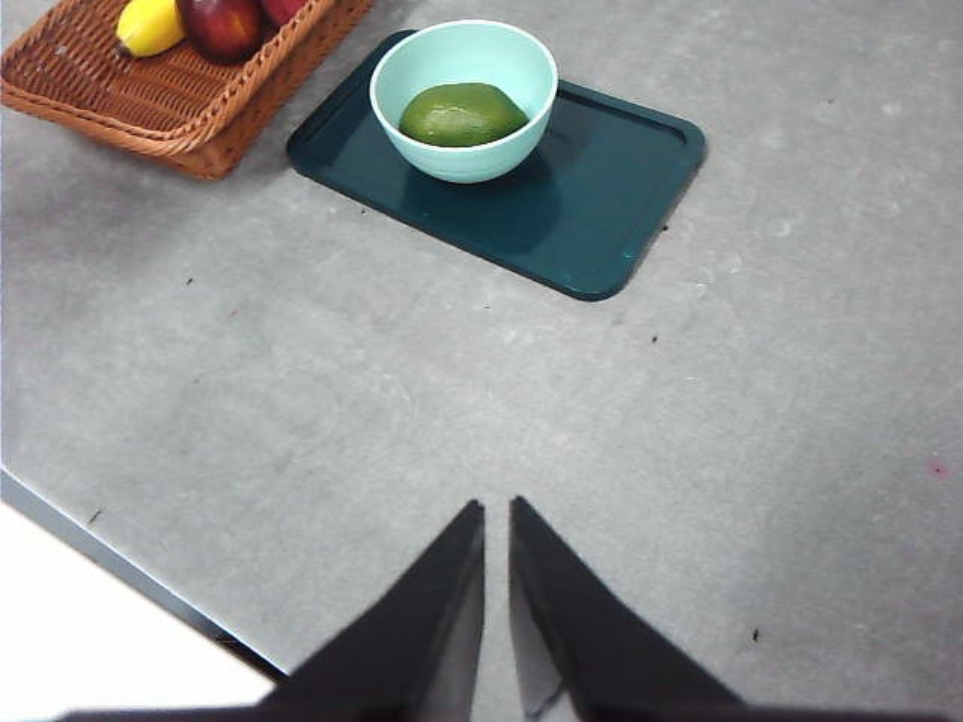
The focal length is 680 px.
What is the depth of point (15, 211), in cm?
48.8
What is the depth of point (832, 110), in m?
0.491
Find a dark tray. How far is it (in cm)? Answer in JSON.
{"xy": [602, 197], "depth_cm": 46.0}
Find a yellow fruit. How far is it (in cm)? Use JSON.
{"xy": [148, 24], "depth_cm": 51.8}
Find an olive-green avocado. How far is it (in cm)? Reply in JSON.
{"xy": [462, 113], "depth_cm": 42.9}
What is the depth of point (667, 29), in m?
0.547
